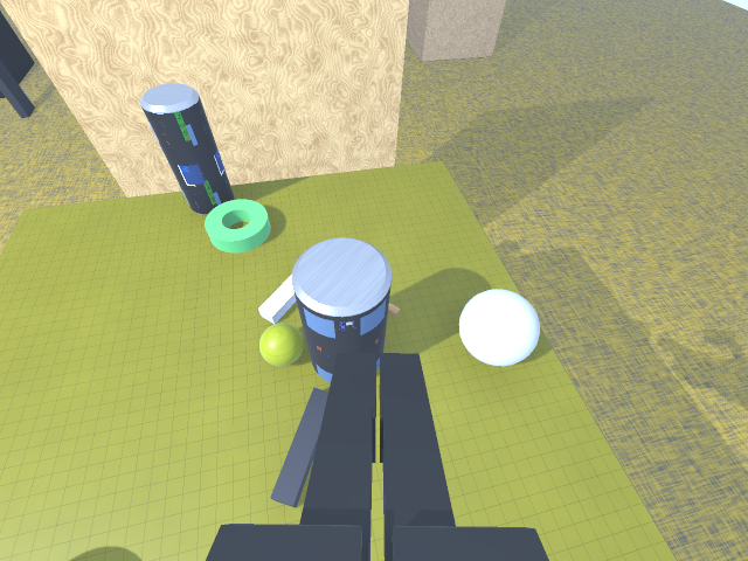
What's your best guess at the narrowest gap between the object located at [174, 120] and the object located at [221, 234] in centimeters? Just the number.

0.5

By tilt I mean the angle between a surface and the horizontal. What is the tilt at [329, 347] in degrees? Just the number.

90

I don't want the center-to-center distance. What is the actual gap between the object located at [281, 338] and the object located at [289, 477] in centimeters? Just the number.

3.0

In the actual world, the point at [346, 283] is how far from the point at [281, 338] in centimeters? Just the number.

10.3

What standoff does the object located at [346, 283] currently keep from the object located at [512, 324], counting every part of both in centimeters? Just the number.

6.7

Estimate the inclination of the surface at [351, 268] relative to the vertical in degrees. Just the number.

90

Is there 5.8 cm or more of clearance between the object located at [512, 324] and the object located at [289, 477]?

yes

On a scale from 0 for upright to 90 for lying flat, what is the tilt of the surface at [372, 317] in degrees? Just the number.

0

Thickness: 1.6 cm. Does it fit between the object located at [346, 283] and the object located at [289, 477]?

no

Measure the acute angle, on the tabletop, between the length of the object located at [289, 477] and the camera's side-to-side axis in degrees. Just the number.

74

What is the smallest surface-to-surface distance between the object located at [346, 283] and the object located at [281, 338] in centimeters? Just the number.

0.5

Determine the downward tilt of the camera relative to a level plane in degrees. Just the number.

53

